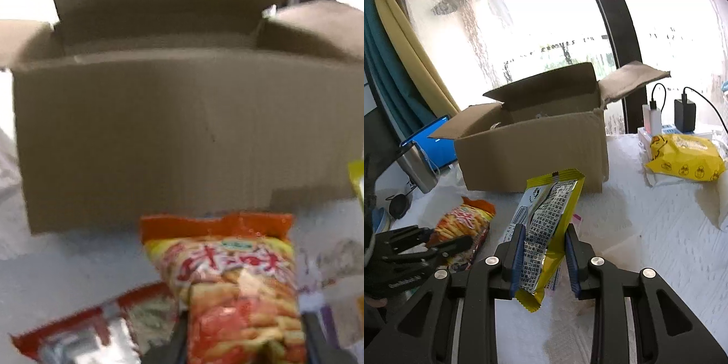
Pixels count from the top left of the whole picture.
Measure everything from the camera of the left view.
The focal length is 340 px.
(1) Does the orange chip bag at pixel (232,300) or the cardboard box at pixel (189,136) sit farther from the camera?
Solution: cardboard box
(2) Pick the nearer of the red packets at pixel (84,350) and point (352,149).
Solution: red packets at pixel (84,350)
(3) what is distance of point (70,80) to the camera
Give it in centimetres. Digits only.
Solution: 18.7
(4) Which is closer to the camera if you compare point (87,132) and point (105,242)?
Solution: point (87,132)
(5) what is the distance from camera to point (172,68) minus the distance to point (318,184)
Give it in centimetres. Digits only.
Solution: -5.2
